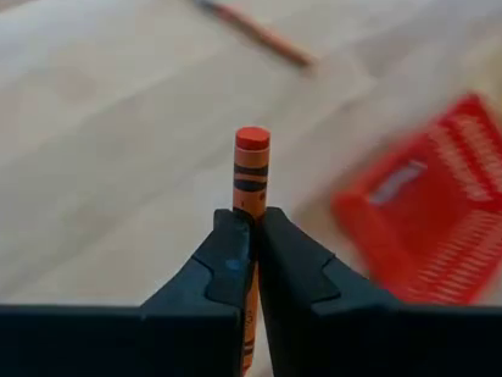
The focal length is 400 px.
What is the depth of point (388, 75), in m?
0.365
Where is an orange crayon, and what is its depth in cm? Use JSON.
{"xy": [252, 138], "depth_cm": 9.6}
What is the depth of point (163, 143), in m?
0.278
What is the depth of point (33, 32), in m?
0.263
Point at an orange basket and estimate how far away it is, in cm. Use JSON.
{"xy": [439, 210], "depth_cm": 34.6}
